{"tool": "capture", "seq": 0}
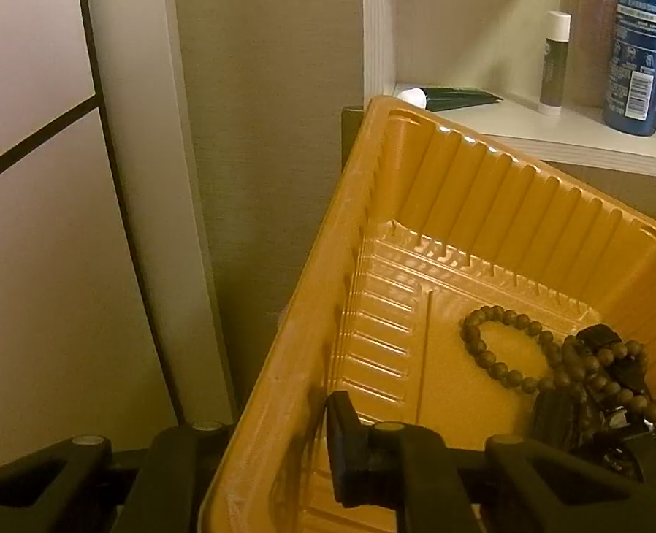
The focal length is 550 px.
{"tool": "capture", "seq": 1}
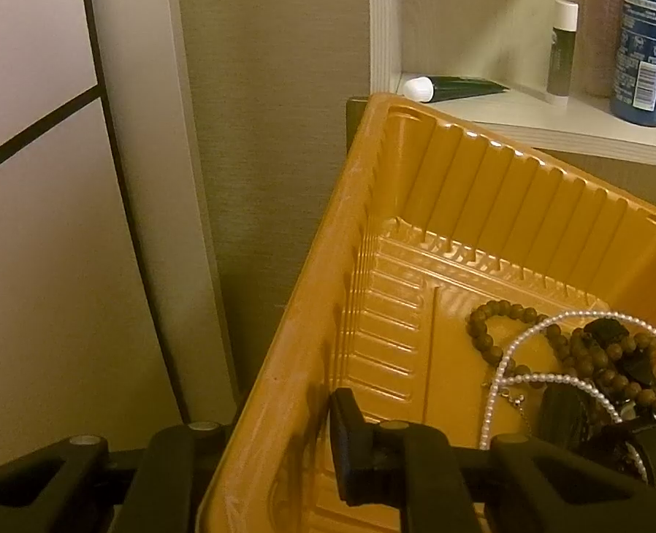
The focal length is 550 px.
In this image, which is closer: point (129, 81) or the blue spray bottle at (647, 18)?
the blue spray bottle at (647, 18)
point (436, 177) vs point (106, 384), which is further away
point (106, 384)
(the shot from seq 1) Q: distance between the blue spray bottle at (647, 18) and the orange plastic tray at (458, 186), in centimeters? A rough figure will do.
roughly 17 centimetres
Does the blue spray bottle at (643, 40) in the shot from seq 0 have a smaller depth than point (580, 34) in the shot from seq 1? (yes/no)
yes
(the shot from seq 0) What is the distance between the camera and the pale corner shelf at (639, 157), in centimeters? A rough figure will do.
roughly 29 centimetres
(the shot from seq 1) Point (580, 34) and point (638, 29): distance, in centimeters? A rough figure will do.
roughly 5 centimetres
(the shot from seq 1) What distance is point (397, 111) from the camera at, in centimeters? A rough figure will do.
roughly 28 centimetres
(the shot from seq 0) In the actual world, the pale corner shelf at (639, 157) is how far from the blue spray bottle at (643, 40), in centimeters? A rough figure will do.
roughly 8 centimetres
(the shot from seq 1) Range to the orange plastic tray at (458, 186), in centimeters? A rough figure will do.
roughly 30 centimetres
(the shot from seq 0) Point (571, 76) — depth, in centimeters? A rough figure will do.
roughly 35 centimetres
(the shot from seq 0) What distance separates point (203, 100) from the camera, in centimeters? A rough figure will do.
roughly 43 centimetres
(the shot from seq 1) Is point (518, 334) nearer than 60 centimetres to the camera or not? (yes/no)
yes
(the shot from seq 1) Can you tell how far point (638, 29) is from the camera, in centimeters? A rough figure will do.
roughly 28 centimetres
